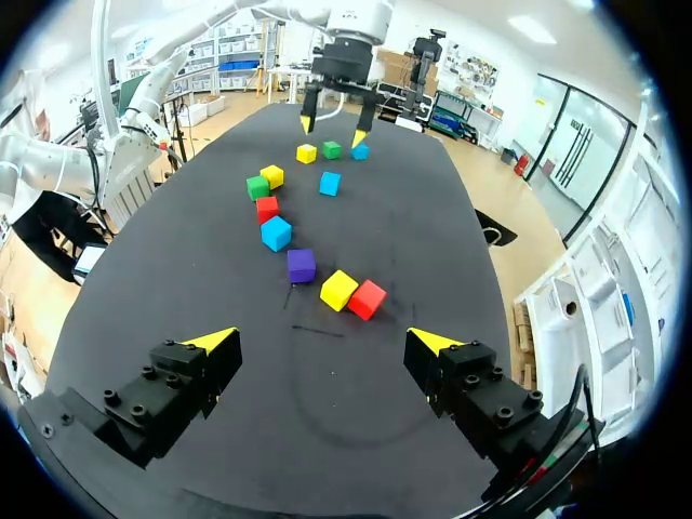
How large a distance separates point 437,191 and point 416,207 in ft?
0.341

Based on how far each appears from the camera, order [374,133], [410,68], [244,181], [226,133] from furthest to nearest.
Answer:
1. [410,68]
2. [374,133]
3. [226,133]
4. [244,181]

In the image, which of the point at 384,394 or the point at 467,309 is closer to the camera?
the point at 384,394

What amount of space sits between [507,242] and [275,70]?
239.4cm

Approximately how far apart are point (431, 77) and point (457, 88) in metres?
0.889

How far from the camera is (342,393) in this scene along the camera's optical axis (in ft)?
0.670

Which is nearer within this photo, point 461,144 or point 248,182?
point 248,182

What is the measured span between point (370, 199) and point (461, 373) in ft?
1.233

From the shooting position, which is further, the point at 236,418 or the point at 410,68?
the point at 410,68

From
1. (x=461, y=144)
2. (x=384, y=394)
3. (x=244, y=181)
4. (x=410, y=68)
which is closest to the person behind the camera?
(x=384, y=394)

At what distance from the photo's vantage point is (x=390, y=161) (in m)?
0.523

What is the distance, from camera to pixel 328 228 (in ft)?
1.135

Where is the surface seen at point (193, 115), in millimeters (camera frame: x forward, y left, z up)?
(2112, 1745, 1729)

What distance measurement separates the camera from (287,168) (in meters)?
0.440

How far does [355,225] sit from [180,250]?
0.894 feet

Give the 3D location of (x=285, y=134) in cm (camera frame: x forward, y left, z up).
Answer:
(54.8, 12.1, 31.5)

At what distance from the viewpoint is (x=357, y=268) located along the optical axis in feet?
1.008

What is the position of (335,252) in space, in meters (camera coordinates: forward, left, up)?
(0.320, -0.006, -0.001)

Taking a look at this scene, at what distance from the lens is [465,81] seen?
107.53 inches

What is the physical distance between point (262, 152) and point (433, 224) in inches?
15.58

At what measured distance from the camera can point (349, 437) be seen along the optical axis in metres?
0.173

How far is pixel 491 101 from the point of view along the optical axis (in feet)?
9.208

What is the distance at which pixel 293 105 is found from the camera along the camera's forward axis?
2.435ft
